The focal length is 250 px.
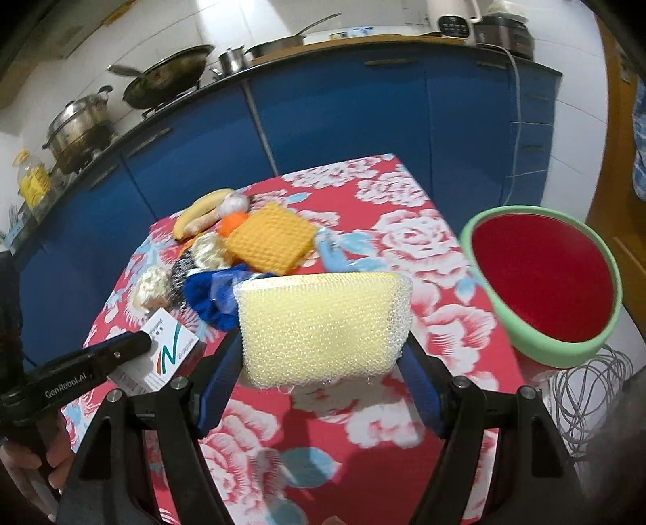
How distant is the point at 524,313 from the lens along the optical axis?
0.360 metres

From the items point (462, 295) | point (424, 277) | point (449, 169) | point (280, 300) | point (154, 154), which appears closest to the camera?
point (280, 300)

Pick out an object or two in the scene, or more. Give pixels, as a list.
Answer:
- round bin [565,351]
- yellow mesh sponge [323,327]

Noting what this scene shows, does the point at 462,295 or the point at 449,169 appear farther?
the point at 449,169

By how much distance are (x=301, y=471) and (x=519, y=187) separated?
1201mm

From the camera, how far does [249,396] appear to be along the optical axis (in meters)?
0.172

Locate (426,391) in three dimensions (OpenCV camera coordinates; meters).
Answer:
(0.037, 0.043, 0.073)

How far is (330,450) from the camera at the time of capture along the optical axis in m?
0.132

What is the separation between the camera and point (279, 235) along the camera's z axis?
0.264 m

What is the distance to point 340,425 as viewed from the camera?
0.144m

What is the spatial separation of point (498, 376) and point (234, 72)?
106.4 centimetres

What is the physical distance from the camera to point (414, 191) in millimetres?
322

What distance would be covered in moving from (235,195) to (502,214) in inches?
16.39

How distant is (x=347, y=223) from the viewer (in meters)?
0.302

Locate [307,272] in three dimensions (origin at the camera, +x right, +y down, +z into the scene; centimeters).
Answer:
(-1.5, 0.5, 25.5)

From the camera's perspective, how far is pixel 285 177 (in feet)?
1.499

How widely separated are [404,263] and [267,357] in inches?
6.85

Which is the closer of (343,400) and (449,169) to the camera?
(343,400)
